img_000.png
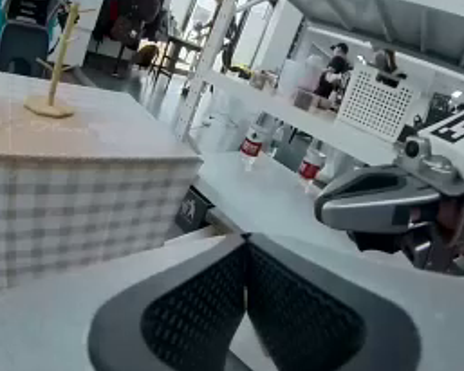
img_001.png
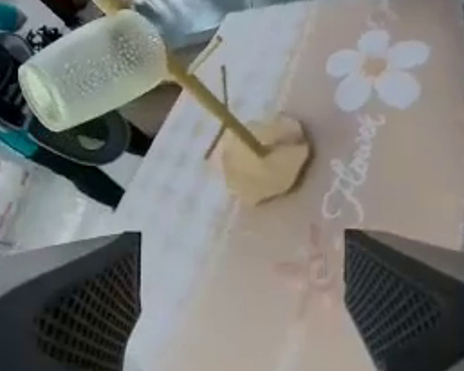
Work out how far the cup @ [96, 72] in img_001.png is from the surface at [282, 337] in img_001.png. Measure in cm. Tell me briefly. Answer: Approximately 35.8 centimeters.
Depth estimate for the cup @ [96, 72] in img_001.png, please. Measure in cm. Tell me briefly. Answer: It's about 17.6 centimeters away.
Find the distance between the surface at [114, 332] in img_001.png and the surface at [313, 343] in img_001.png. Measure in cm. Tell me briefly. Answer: I get 31.0 centimeters.
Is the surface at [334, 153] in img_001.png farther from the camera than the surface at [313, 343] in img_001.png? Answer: yes
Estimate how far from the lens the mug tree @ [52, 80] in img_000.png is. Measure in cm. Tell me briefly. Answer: About 71.0 centimeters.
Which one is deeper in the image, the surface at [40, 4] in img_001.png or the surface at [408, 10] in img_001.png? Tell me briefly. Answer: The farther one is the surface at [40, 4] in img_001.png.
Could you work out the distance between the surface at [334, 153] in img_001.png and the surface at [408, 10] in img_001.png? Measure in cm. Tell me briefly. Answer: roughly 33.4 centimeters
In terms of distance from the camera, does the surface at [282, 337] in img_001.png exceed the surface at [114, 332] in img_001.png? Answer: yes
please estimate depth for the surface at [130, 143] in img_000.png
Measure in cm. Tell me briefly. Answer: It's about 79.0 centimeters away.
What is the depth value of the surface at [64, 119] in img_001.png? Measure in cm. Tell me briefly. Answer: I'd estimate 17.8 centimeters.
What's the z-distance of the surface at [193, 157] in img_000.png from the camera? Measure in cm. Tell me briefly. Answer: The depth is 88.7 centimeters.
